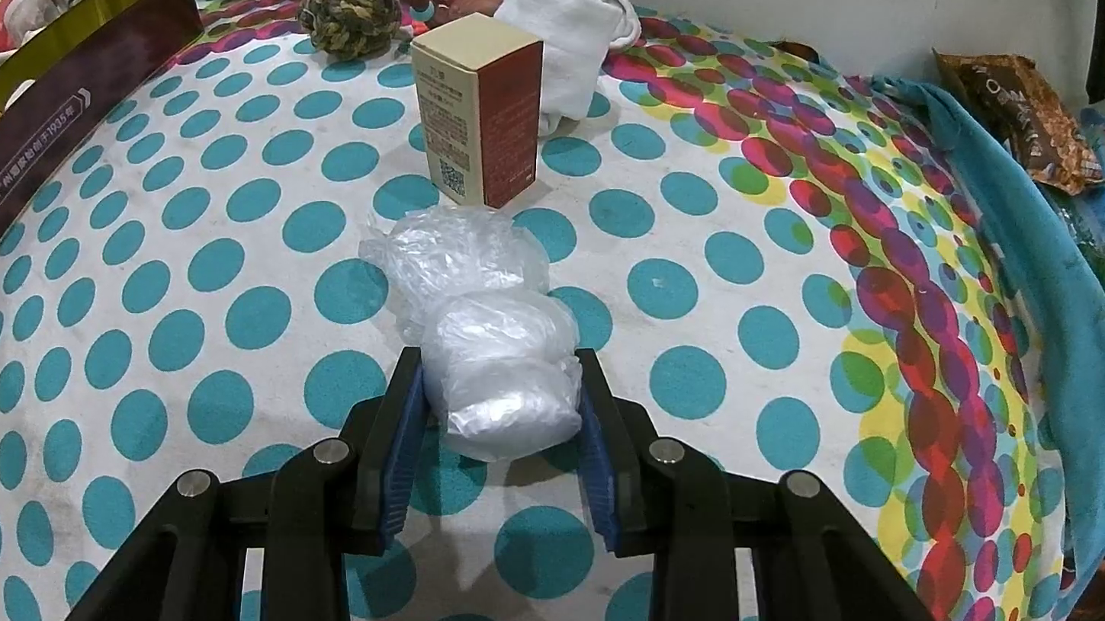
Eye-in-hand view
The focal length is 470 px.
Query: need width of the plastic bag at 501,370
Answer in mm. Digits only.
Result: 35
Query: If you measured from the camera, would the polka-dot cloth or the plastic bag at 501,370 be closer?
Result: plastic bag
